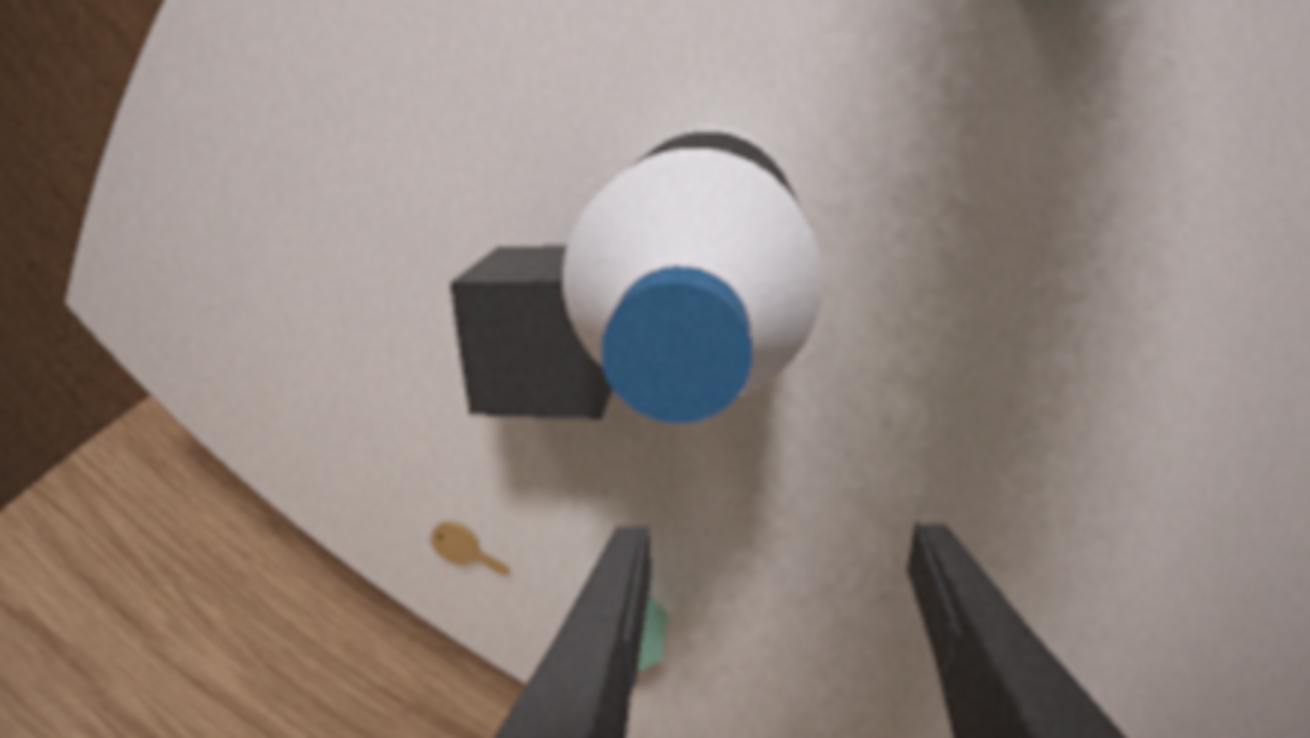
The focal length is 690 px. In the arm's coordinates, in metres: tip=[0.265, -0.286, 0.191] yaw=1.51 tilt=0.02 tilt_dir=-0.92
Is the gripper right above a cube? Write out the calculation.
Cube: at (523, 340)
Where the gripper would land: (759, 282)
Offset right in the image ≈ -0.087 m
Offset up in the image ≈ -0.005 m
Image right, in the arm's axes = (cos(yaw), sin(yaw)) = (cos(1.51), sin(1.51)) = (0.061, 0.998)
Image up, in the arm's axes = (-sin(yaw), cos(yaw)) = (-0.998, 0.061)
Move = offset right × image right + offset up × image up = -0.087 × (0.061, 0.998) + (-0.005) × (-0.998, 0.061) = (0.000, -0.087) m
Target = tip + move = (0.265, -0.286) + (0.000, -0.087) = (0.265, -0.373) m
Distance to move = √(0.000² + (-0.087)²) = 0.087 m
Lined up (within 0.02 m)? 0.087 ≥ 0.02, so no
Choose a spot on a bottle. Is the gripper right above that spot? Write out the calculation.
Bottle: at (684, 310)
Where the gripper would land: (759, 282)
Offset right in the image ≈ -0.019 m
Offset up in the image ≈ 0.040 m, after correcting for the viewing angle (in raw pixels, the point is below the landing spot)
Image right, in the arm's axes = (cos(yaw), sin(yaw)) = (cos(1.51), sin(1.51)) = (0.061, 0.998)
Image up, in the arm's axes = (-sin(yaw), cos(yaw)) = (-0.998, 0.061)
Move = offset right × image right + offset up × image up = -0.019 × (0.061, 0.998) + 0.040 × (-0.998, 0.061) = (-0.041, -0.017) m
Target = tip + move = (0.265, -0.286) + (-0.041, -0.017) = (0.224, -0.303) m
Distance to move = √((-0.041)² + (-0.017)²) = 0.044 m
Lined up (within 0.02 m)? 0.044 ≥ 0.02, so no
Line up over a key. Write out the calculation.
Key: at (463, 547)
Where the gripper would land: (759, 282)
Offset right in the image ≈ -0.156 m
Offset up in the image ≈ -0.145 m
Image right, in the arm's axes = (cos(yaw), sin(yaw)) = (cos(1.51), sin(1.51)) = (0.061, 0.998)
Image up, in the arm's axes = (-sin(yaw), cos(yaw)) = (-0.998, 0.061)
Move = offset right × image right + offset up × image up = -0.156 × (0.061, 0.998) + (-0.145) × (-0.998, 0.061) = (0.135, -0.165) m
Target = tip + move = (0.265, -0.286) + (0.135, -0.165) = (0.400, -0.451) m
Distance to move = √(0.135² + (-0.165)²) = 0.213 m
Lined up to begin with (within 0.02 m)? 0.213 ≥ 0.02, so no
